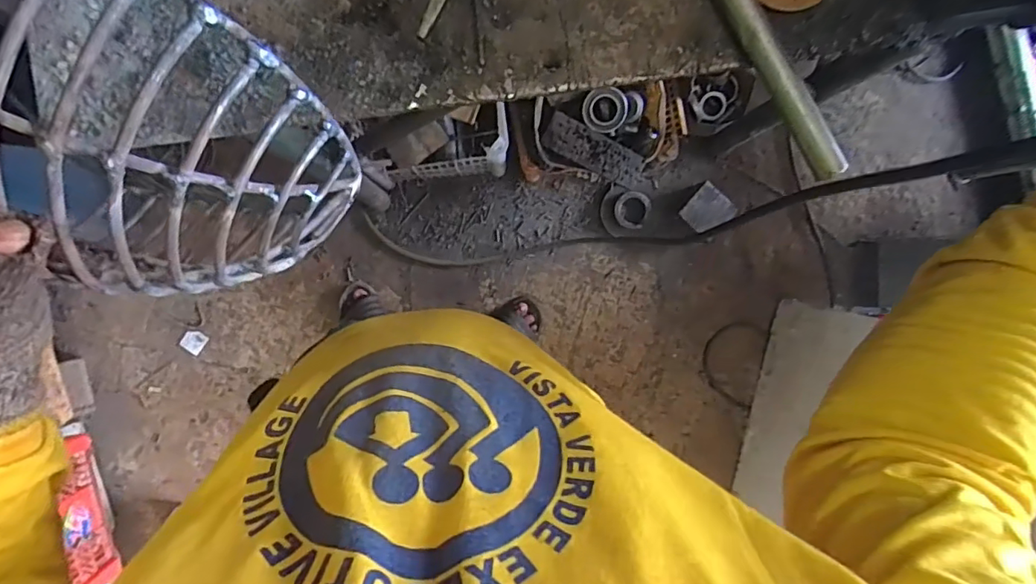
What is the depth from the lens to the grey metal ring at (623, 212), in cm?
126.9
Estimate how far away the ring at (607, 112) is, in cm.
109.6
